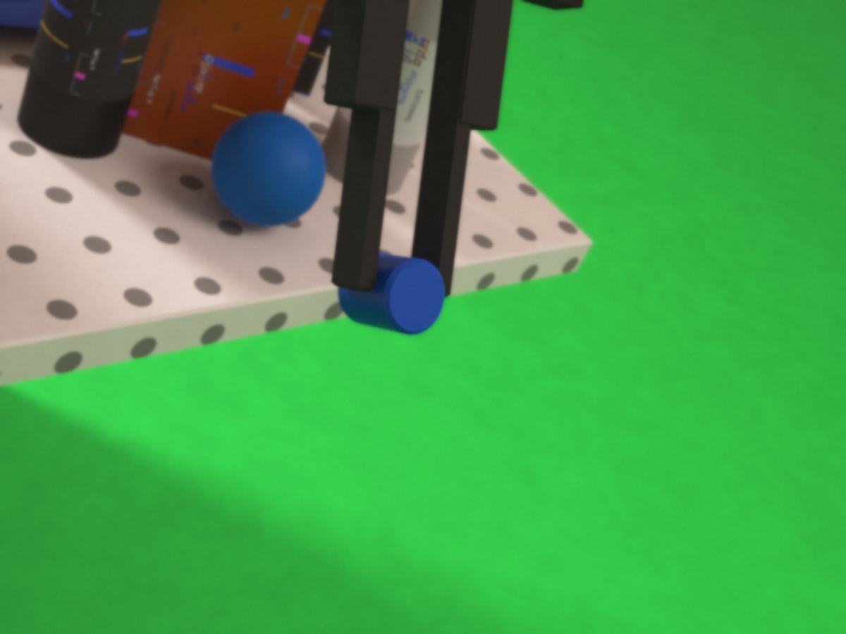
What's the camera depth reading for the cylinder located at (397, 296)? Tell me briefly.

The camera depth at the cylinder located at (397, 296) is 43.3cm.

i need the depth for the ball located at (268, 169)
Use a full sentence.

The ball located at (268, 169) appears at a camera distance of 74.0cm.

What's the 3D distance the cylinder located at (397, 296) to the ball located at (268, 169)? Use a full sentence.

Going straight from the cylinder located at (397, 296) to the ball located at (268, 169) covers 32.6cm.

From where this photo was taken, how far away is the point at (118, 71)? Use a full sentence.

The estimated depth of the point at (118, 71) from the camera is 73.8cm.

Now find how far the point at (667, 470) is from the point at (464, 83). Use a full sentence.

Taking depth into account, the point at (464, 83) and the point at (667, 470) are 177.3cm apart.

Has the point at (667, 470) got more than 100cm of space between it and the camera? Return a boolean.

true

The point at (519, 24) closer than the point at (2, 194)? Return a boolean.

false

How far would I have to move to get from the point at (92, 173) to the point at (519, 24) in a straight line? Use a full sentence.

The distance separating the point at (92, 173) and the point at (519, 24) is roughly 277.2cm.

